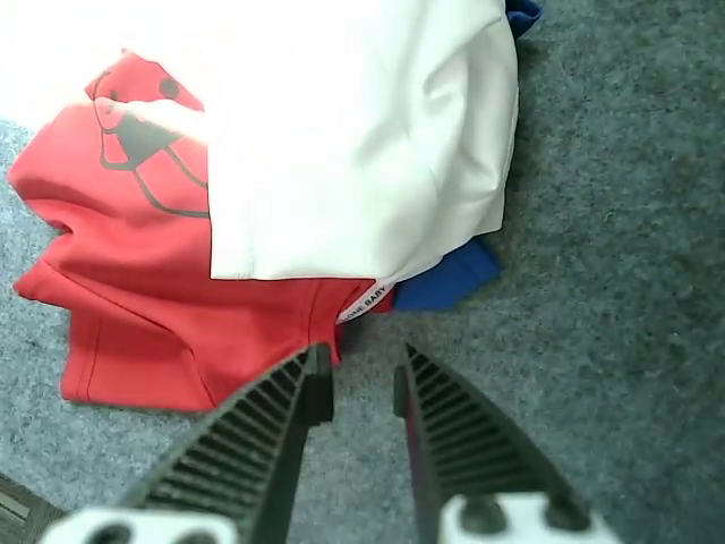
[request] Measure the straight-line distance from point (x=614, y=346) to point (x=657, y=33). Report lengths in centimeters. Round it.
[reply] Estimated: 15 cm.
[request] What distance separates point (x=721, y=245) from the camera, in centimeters? Round it.
[reply] Its depth is about 24 cm.
[request] For point (x=172, y=234) and point (x=378, y=451), whose distance to the camera is larger?
[reply] Point (x=378, y=451), I'd say.
[request] Please give distance of point (x=378, y=451) from point (x=172, y=234). Report lengths in centimeters. Round it.
[reply] Approximately 15 cm.
[request] Give me the range from the camera to point (x=614, y=346). Report lengths in centimeters. Round it.
[reply] Its depth is about 24 cm.
[request] Depth estimate for point (x=657, y=33), please. Report lengths in centimeters. Round it.
[reply] Close to 25 cm.
[request] What depth would a depth sensor at the camera report for point (x=493, y=358), in centimeters? Round it.
[reply] I'd estimate 25 cm.
